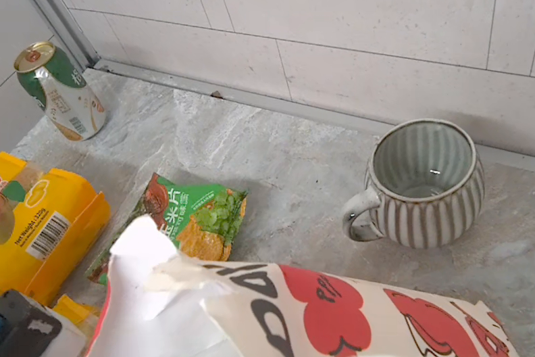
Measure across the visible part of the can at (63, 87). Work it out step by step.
True span ~ 6.2 cm
Edge pixels: (41, 107), (80, 74)
Span in pixels = sqrt((80 - 41)**2 + (107 - 74)**2) = 51 px
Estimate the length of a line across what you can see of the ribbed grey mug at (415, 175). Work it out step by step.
True span ~ 10.9 cm
Edge pixels: (408, 246), (422, 119)
Span in pixels = sqrt((422 - 408)**2 + (246 - 119)**2) = 128 px
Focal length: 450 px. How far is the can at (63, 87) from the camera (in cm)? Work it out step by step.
Depth = focal length * true span / span in pixels = 450 * 6.2 / 51 = 54.7 cm
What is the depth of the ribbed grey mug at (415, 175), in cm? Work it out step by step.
Depth = focal length * true span / span in pixels = 450 * 10.9 / 128 = 38.3 cm
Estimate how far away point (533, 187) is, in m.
0.425
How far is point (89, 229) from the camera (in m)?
0.490
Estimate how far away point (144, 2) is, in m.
0.607
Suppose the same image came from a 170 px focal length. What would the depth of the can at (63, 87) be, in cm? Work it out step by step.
Depth = focal length * true span / span in pixels = 170 * 6.2 / 51 = 20.7 cm
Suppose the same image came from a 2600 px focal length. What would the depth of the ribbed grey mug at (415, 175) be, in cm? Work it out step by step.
Depth = focal length * true span / span in pixels = 2600 * 10.9 / 128 = 221.4 cm
